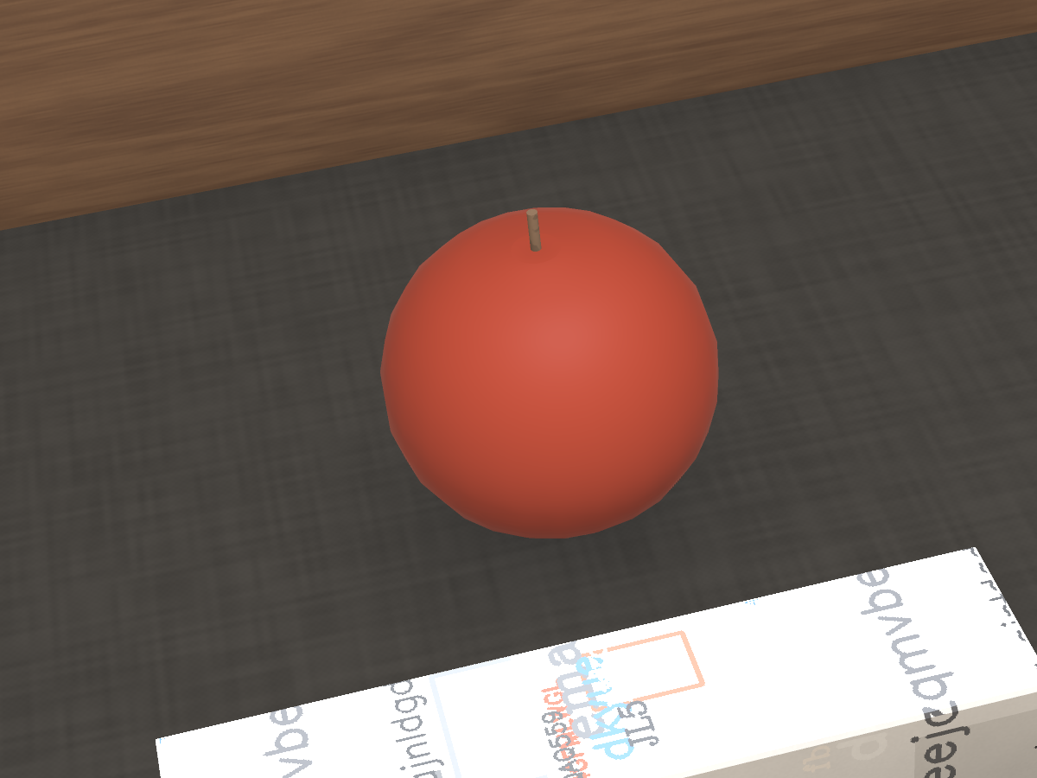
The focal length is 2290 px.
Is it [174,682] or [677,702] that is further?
[174,682]

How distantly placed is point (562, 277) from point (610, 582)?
77 mm

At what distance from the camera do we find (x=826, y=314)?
61.5cm

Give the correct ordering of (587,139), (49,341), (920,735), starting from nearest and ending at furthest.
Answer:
(920,735)
(49,341)
(587,139)

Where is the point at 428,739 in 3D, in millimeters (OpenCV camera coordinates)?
(-18, 71, 461)

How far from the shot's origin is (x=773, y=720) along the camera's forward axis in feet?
1.497

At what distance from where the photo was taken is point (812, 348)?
0.604 meters

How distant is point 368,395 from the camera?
60.7cm

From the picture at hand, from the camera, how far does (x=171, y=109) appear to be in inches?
26.59

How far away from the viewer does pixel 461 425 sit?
515 mm

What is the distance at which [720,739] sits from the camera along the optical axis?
1.489 ft

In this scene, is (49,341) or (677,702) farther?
(49,341)

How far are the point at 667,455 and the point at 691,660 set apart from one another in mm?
68

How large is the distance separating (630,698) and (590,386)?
0.254 feet

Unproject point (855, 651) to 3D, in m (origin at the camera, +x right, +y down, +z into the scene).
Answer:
(0.069, 0.054, 0.469)

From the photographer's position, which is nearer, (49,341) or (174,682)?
(174,682)

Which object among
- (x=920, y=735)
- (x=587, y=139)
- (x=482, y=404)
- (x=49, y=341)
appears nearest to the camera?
(x=920, y=735)

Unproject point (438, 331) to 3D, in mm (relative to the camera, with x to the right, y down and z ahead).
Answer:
(-18, -13, 519)

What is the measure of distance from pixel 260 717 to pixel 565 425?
96 mm

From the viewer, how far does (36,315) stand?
2.125ft

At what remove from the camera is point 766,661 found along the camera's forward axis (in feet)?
1.538

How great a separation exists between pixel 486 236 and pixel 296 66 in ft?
0.539

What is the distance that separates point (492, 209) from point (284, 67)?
0.075 meters
